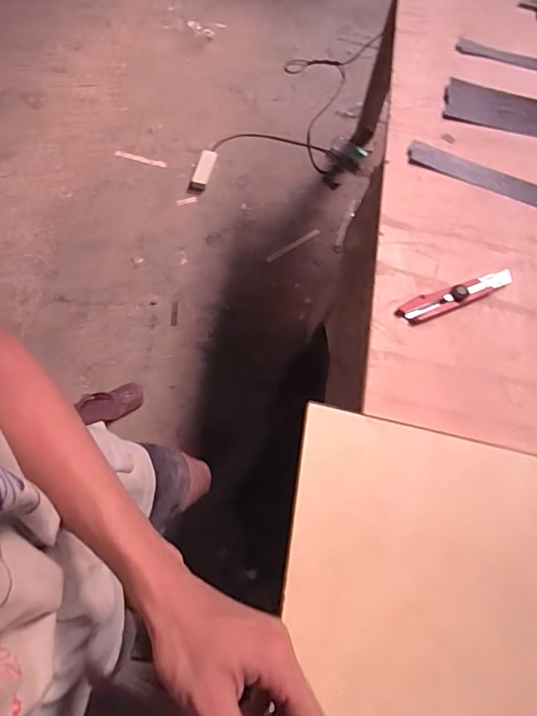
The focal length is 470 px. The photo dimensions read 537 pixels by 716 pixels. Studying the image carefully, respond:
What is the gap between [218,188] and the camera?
1.610m

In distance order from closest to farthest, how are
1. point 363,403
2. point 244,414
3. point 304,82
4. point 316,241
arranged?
1. point 363,403
2. point 244,414
3. point 316,241
4. point 304,82

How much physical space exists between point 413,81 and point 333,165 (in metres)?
0.941

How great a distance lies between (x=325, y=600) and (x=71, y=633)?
0.249 meters

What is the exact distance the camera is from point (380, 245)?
67.4 centimetres

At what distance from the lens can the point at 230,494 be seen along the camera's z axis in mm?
1352

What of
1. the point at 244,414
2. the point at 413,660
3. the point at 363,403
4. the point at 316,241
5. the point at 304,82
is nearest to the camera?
the point at 413,660

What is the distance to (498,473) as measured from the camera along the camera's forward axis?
1.940ft

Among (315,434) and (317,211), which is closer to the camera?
(315,434)

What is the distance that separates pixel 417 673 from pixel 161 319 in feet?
3.666

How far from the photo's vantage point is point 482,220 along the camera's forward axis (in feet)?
2.299

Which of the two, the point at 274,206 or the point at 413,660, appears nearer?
the point at 413,660

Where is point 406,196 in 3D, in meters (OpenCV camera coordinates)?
(0.204, -0.250, 0.697)

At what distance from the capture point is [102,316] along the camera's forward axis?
1.425 metres

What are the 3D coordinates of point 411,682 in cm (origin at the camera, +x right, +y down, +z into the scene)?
(12.7, 29.2, 53.4)

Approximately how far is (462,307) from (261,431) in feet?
2.750

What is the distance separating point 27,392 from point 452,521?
1.517 ft

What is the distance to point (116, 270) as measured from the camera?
147.3cm

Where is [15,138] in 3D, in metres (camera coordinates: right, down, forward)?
(-0.960, -0.830, 1.538)

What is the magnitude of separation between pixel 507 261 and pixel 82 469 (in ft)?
2.016

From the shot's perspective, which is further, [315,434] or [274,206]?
[274,206]

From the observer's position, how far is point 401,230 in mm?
684

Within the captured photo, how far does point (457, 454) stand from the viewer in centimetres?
59.0
